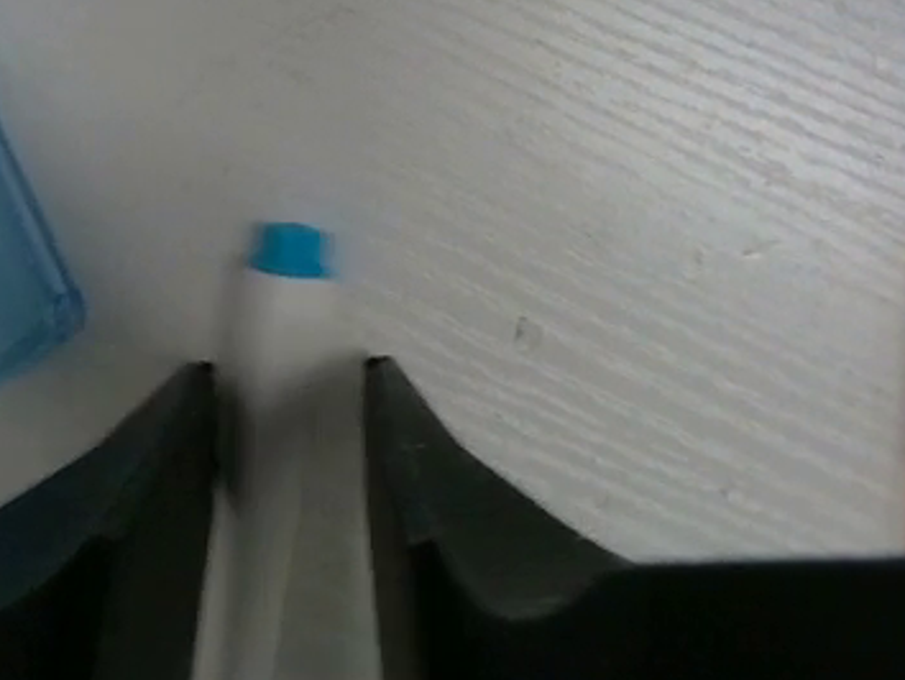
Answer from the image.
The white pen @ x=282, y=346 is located 0.005 m from the end effector's fingertips.
